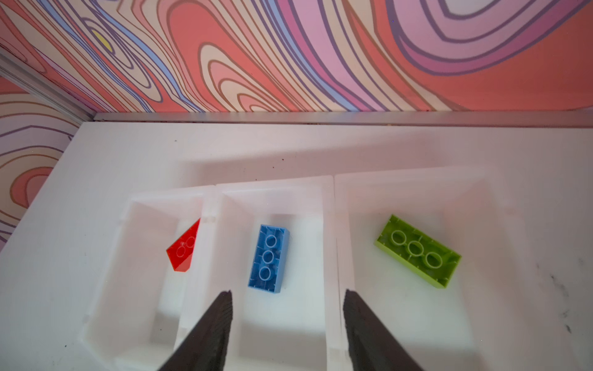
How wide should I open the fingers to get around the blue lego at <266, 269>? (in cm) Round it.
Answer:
3 cm.
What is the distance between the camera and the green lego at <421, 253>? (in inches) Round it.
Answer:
7 in.
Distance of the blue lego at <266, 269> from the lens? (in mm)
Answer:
229 mm.
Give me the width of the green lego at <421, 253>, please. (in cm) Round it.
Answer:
3 cm.
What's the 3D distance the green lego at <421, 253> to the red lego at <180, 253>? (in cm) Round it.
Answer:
27 cm.
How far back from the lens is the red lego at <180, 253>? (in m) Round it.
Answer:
0.26 m.
